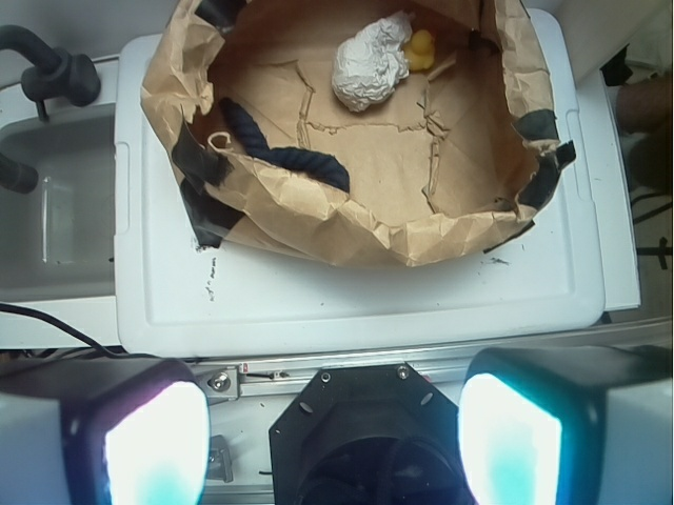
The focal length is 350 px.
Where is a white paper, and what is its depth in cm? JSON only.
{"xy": [371, 65], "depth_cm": 26.4}
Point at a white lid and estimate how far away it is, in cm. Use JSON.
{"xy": [348, 305], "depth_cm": 28.1}
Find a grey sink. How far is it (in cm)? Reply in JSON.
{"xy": [58, 209], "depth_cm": 32.8}
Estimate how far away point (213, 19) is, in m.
0.207
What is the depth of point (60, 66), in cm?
28.5
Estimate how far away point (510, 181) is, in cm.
27.1
